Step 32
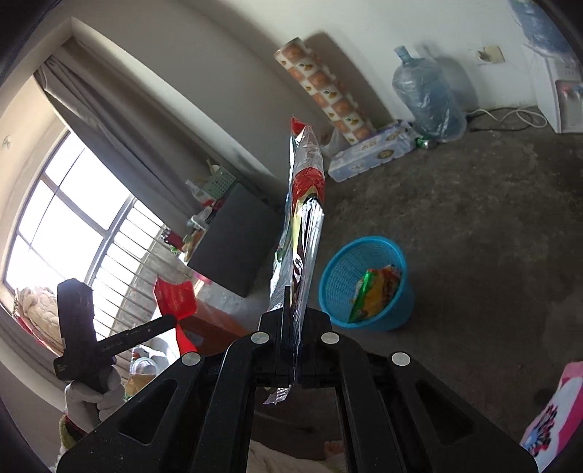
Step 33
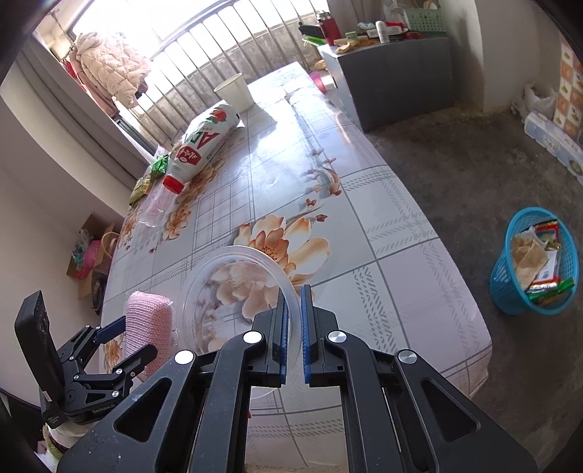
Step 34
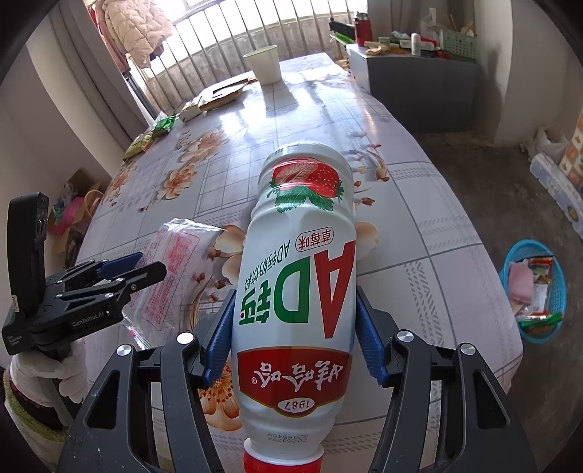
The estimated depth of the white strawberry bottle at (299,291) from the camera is 3 inches.
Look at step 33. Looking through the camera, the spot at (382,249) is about 6 inches away.
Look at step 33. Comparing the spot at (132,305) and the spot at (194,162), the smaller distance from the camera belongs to the spot at (132,305).
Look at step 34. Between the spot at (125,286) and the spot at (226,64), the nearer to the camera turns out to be the spot at (125,286).
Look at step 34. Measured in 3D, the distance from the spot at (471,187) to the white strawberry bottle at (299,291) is 36 inches.
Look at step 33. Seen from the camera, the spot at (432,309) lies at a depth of 5 inches.
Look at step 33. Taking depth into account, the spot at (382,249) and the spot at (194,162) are 13 inches apart.
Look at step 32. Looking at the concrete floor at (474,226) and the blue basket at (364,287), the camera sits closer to the blue basket.
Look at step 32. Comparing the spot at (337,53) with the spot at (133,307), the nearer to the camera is the spot at (337,53).
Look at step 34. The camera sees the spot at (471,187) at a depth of 26 inches.
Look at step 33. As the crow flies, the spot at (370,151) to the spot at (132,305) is 13 inches.
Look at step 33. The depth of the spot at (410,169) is 29 inches.
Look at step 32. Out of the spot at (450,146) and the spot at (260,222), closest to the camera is the spot at (450,146).
